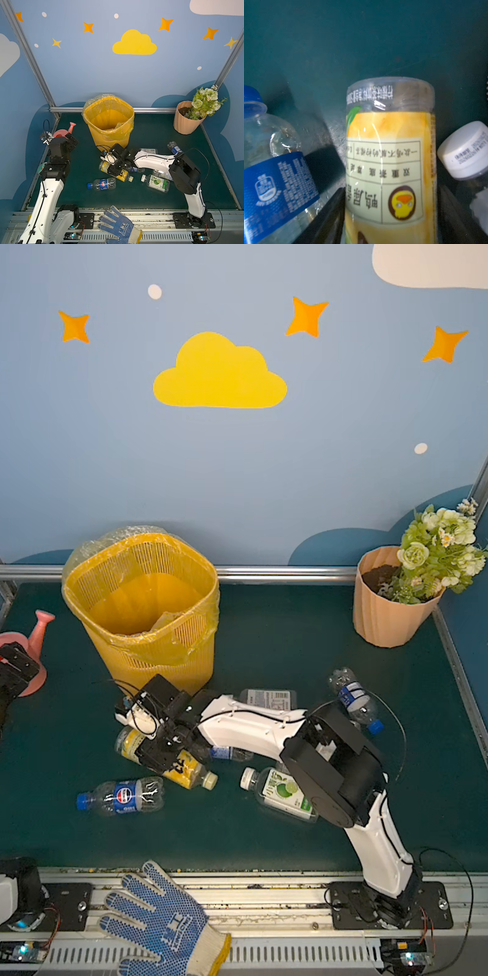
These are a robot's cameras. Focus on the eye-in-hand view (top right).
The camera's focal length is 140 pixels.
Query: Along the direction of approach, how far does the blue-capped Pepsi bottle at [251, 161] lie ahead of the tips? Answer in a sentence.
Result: To be level with the blue-capped Pepsi bottle at [251, 161], the gripper must still advance 11 mm.
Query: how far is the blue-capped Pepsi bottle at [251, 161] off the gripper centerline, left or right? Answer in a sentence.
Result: The side offset from the fingertips to the blue-capped Pepsi bottle at [251, 161] works out to 92 mm to the left.
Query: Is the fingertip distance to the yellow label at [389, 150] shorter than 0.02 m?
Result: no
